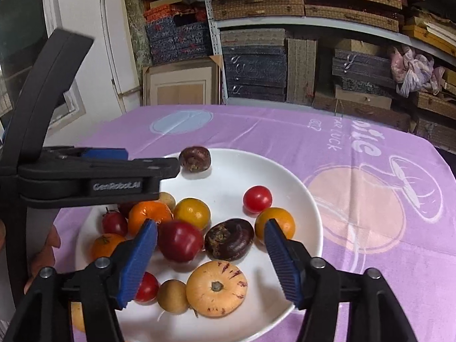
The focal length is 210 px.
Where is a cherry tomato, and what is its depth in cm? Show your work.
Pixel: (258, 197)
Edges: (244, 206), (270, 191)
Apparent size = √((270 − 244)² + (206 − 191)²) = 30 px
Real size ≈ 3.2 cm
Distance = focal length × real size / apparent size = 210 × 3.2 / 30 = 22.4 cm
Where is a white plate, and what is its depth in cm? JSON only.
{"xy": [184, 334], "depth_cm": 12.3}
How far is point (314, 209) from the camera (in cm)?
17.8
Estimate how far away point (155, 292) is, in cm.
14.5
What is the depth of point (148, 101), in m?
1.444
